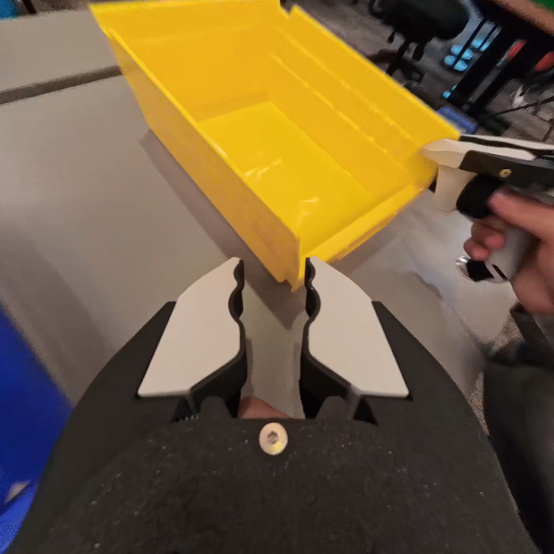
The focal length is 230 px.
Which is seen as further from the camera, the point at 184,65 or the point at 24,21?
the point at 24,21

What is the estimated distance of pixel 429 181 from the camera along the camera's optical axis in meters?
0.250

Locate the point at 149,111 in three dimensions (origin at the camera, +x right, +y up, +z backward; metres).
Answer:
(-0.136, 0.176, -0.248)

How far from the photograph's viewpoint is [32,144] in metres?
0.255

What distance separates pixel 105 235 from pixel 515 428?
0.410 m

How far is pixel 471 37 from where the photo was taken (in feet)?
6.738

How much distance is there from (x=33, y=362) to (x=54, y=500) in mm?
175

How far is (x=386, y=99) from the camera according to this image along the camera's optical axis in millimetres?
246

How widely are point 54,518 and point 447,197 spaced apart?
305 mm

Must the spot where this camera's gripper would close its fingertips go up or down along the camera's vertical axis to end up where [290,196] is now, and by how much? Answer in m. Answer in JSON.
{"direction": "up", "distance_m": 0.090}

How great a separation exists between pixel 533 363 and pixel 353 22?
10.684ft

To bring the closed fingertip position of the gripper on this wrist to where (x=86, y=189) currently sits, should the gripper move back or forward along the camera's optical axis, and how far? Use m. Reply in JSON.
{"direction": "forward", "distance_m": 0.101}

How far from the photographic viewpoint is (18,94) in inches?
11.07

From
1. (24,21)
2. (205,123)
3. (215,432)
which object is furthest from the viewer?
(24,21)

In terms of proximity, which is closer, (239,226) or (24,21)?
(239,226)

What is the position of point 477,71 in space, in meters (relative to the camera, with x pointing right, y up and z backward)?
(0.865, 0.885, -1.003)

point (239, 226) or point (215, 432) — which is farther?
point (239, 226)

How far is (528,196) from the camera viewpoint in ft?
0.602

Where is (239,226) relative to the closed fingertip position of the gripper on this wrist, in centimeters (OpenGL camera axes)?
(-3.5, 4.0, -8.3)

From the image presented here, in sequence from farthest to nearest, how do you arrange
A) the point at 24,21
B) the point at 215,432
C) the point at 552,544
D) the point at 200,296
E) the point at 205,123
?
the point at 24,21
the point at 205,123
the point at 552,544
the point at 200,296
the point at 215,432

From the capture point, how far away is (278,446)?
0.167 ft

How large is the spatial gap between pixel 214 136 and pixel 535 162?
321 millimetres

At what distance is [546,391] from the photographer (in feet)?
0.641

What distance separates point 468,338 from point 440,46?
11.544 feet

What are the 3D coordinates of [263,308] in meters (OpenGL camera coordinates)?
(-0.013, -0.030, -0.224)

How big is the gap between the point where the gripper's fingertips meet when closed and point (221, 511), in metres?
0.115

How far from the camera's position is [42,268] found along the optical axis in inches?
8.05
